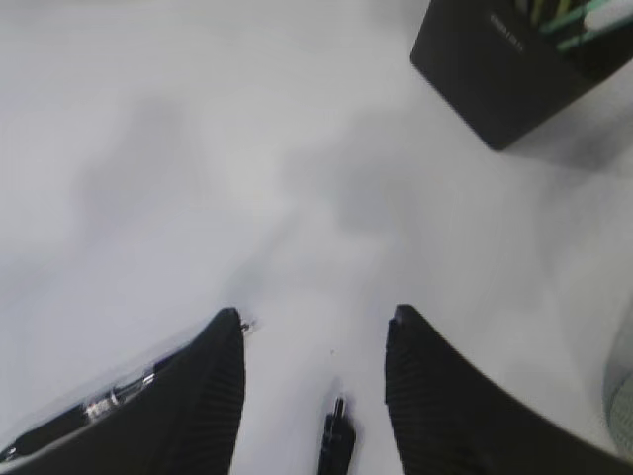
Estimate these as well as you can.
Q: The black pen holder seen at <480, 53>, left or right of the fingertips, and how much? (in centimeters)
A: Right 7.4cm.
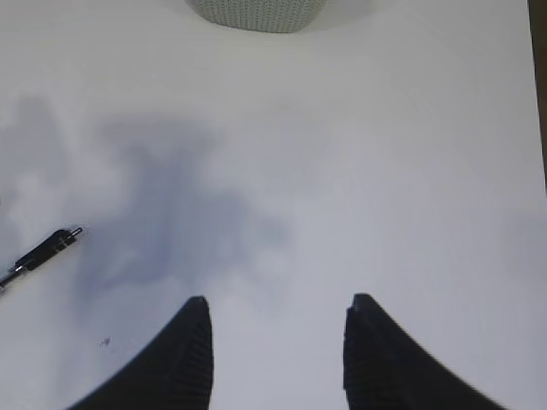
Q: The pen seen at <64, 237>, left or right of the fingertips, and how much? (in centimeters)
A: Left 17.3cm.
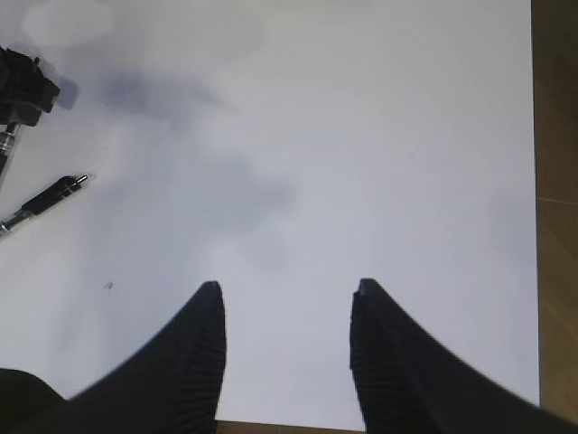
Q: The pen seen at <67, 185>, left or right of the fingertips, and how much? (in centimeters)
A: Left 18.2cm.
